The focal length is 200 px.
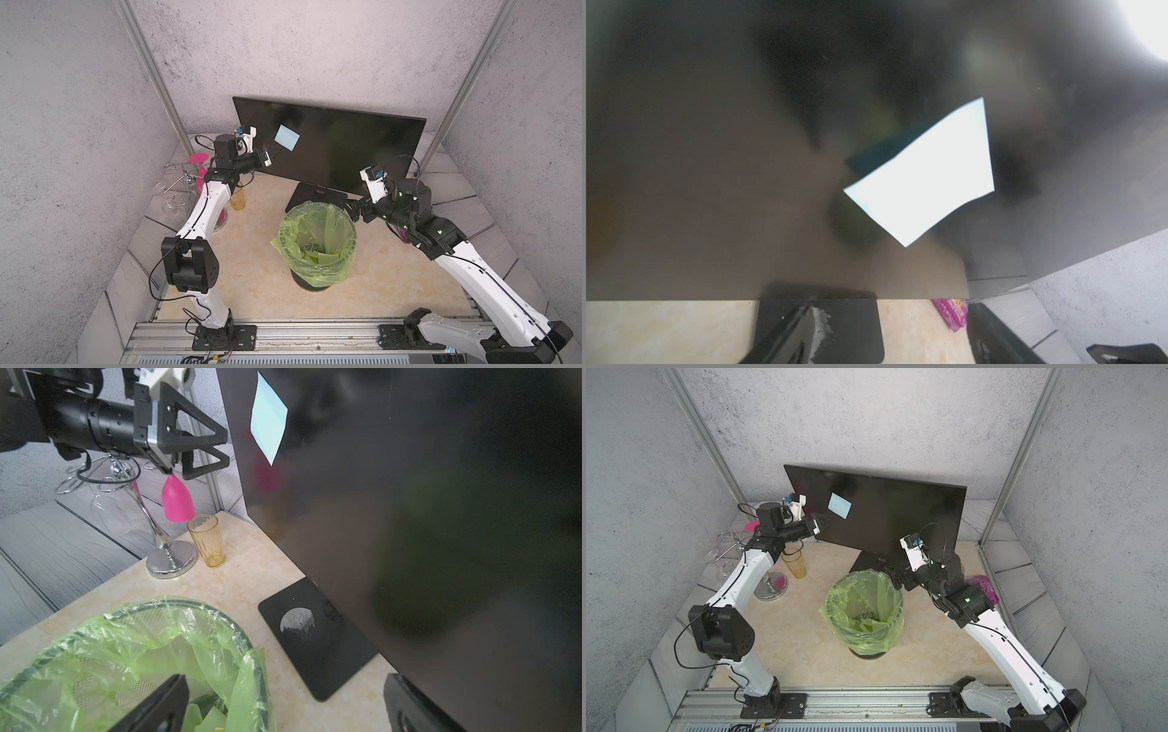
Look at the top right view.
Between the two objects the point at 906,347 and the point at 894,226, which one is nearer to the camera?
the point at 894,226

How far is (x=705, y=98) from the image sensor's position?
0.080 m

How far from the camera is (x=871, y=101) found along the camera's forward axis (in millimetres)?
89

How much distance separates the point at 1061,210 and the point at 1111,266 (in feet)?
2.028

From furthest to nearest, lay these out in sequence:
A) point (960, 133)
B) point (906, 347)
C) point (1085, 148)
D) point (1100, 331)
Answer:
point (1100, 331), point (906, 347), point (1085, 148), point (960, 133)

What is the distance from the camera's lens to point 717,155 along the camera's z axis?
0.099m

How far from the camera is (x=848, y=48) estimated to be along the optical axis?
74mm

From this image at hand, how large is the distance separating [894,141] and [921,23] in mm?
47

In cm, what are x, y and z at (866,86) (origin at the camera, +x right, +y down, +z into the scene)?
(-0.6, -4.0, 8.4)

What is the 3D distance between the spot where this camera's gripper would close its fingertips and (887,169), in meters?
0.065

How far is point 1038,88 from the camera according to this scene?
3.71 inches

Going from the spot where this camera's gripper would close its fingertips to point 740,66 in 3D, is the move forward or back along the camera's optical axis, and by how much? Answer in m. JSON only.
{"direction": "back", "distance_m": 0.021}

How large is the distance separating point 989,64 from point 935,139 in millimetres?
36

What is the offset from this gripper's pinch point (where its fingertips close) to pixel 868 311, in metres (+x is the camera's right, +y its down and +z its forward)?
(-0.028, 0.206, 0.363)

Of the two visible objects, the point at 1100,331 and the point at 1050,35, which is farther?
the point at 1100,331

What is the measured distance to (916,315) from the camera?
565mm

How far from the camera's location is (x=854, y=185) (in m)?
0.123

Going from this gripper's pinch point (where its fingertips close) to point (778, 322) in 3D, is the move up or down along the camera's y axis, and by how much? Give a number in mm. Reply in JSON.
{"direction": "down", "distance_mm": 159}

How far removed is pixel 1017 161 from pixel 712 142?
0.167 meters

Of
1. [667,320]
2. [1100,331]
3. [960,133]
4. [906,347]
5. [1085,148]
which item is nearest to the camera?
[960,133]

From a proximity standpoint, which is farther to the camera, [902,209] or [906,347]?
[906,347]

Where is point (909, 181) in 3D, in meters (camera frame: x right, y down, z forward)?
(0.017, -0.004, 0.127)

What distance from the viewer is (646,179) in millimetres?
103

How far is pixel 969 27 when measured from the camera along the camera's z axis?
7.4 centimetres

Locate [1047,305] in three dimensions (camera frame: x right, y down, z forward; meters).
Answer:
(0.529, 0.347, 0.649)

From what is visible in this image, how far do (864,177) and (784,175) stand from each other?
0.044m

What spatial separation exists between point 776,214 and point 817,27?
0.105m
